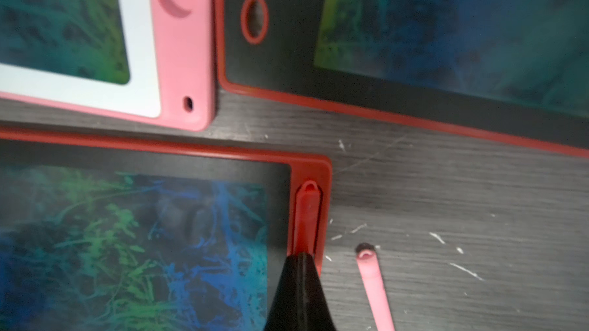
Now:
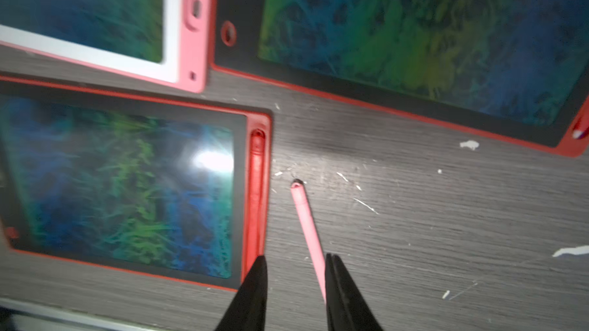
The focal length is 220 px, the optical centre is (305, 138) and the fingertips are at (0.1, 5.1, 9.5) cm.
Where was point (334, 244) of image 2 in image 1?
[409, 313]
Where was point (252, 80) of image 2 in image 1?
[299, 105]
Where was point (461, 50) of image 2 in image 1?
out of view
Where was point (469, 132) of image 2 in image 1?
out of view
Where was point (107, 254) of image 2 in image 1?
out of view
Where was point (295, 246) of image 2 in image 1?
[354, 317]
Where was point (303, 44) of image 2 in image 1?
[407, 33]
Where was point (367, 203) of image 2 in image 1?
[468, 267]
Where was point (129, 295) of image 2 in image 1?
out of view
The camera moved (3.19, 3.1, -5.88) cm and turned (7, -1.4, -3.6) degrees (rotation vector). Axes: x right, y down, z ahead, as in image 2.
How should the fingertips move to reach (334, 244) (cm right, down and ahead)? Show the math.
Match in image 1: (409, 313)
Lens distortion: small
Corrected for the turn = (409, 313) rotated by (-7, 1.4, 3.6) degrees = (415, 372)
Shift in y = 372 − 244 = 128 px
Pixels from centre = 372 − 138 = 234 px
Depth = (focal length × move down − pixels from centre × move ahead) ÷ shift = (220 × 3.1 − 234 × (-5.88)) ÷ 128 = (682 − (-1375.92)) ÷ 128 = 2057.92 ÷ 128 = 16.1 cm
Right of the camera ≈ 2.1 cm
Down from the camera ≈ 7.2 cm
Offset = (right, down, depth) − fingertips = (2.1, 7.2, 16.1) − (0.1, 5.1, 9.5) = (2.0, 2.1, 6.6) cm
Between the fingers? no
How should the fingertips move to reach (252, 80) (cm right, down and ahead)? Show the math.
Match in image 1: (299, 105)
Lens distortion: small
Corrected for the turn = (299, 105) rotated by (-7, 1.4, 3.6) degrees = (306, 132)
Shift in x = 306 − 252 = 54 px
Pixels from centre = 306 − 305 = 1 px
Depth = (focal length × move right − pixels from centre × move ahead) ÷ shift = (220 × 3.19 − 1 × (-5.88)) ÷ 54 = (701.8 − (-5.88)) ÷ 54 = 707.68 ÷ 54 = 13.1 cm
Right of the camera ≈ -3.2 cm
Down from the camera ≈ -3.3 cm
Offset = (right, down, depth) − fingertips = (-3.2, -3.3, 13.1) − (0.1, 5.1, 9.5) = (-3.3, -8.4, 3.6) cm
Between the fingers? no
